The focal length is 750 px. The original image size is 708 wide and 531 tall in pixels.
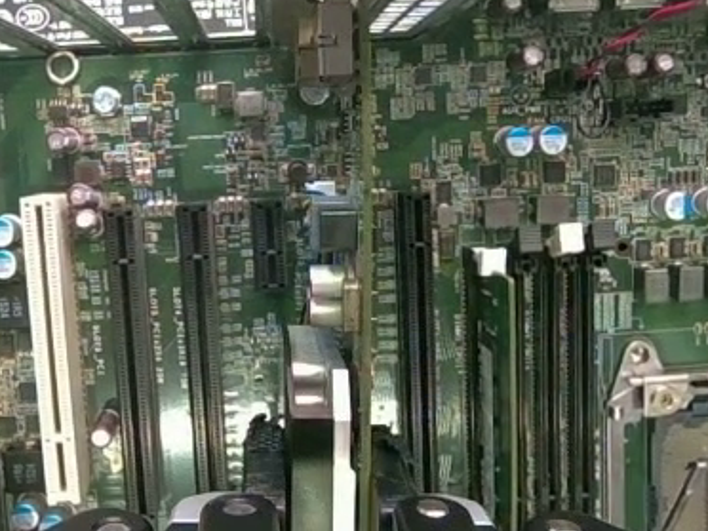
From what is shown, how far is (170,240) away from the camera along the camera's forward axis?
0.692 feet

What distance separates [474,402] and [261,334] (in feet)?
0.216

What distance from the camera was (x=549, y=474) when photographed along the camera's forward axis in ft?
0.767

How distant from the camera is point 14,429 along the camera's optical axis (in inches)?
8.38

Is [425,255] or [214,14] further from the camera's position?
[425,255]

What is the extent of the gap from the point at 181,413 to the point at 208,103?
0.090m

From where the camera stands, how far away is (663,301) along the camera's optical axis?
230mm

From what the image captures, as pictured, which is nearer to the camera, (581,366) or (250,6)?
(250,6)

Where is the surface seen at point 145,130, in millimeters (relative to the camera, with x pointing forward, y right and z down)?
(205, -59, -38)

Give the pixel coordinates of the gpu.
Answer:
[316, 478]

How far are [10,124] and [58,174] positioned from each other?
0.062ft

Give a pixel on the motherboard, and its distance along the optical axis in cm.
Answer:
(157, 96), 20.4 cm

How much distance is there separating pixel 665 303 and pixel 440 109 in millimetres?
89

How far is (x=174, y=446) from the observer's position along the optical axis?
22.0 centimetres

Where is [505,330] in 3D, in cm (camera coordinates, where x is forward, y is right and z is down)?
(20.6, 4.0, 1.7)

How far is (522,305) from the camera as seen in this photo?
22.3 cm

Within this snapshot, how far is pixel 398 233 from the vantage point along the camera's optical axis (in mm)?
216

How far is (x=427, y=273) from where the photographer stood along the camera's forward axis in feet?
0.714
